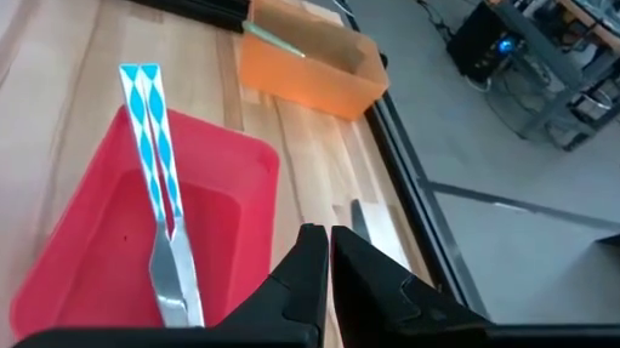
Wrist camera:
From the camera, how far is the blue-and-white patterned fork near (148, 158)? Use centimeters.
27.6 cm
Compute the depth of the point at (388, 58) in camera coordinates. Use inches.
112.3 in
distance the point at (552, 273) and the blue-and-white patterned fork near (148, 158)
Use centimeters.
224.5 cm
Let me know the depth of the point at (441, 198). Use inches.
79.0 in
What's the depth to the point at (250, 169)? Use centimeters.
34.0 cm
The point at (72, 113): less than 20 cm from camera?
No
